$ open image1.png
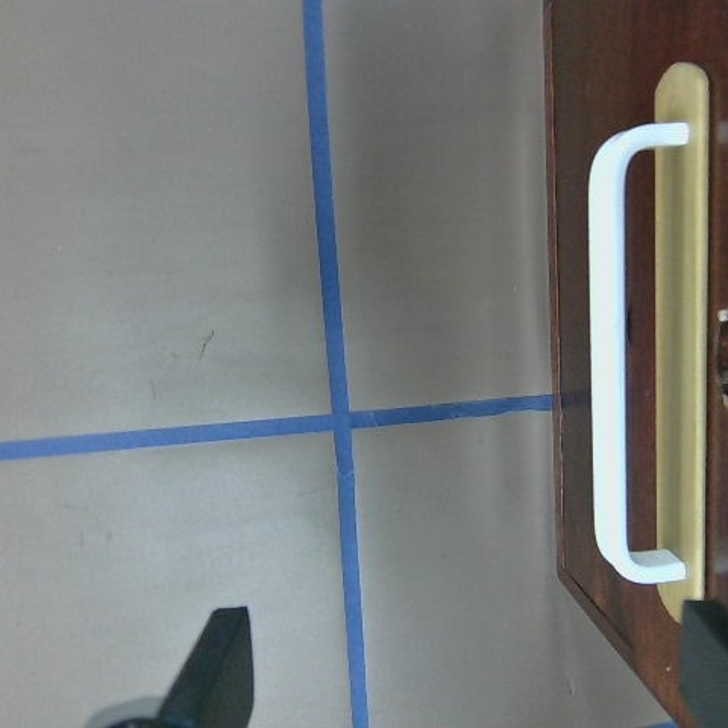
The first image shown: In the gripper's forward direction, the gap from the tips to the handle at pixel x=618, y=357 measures 4 in.
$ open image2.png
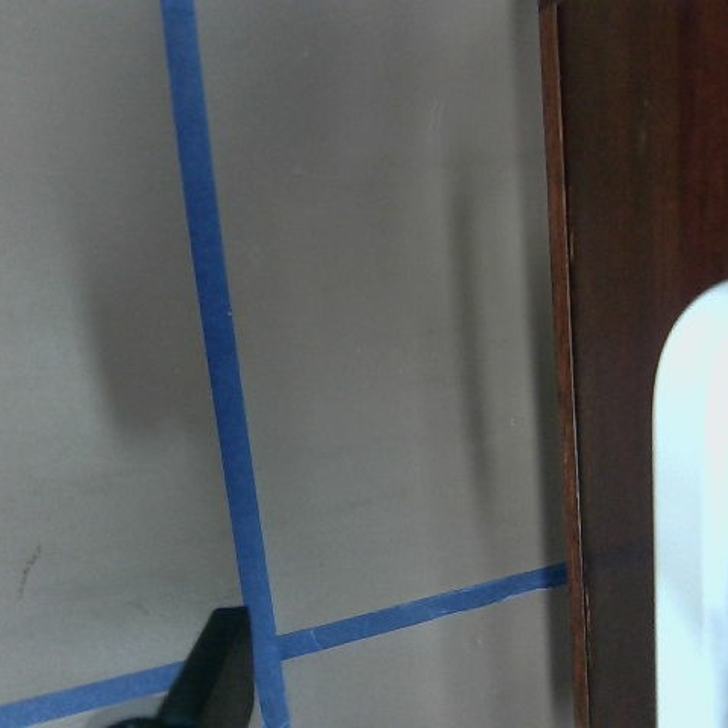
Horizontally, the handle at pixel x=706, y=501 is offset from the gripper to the right.
